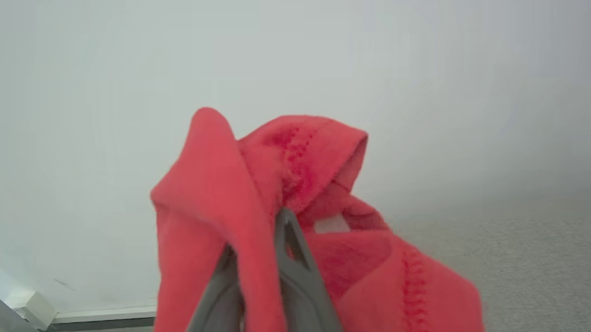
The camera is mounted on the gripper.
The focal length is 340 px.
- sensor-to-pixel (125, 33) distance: 461 millimeters
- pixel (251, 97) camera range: 498 millimeters
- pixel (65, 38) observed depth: 464 millimeters
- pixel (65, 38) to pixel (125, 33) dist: 92 millimeters
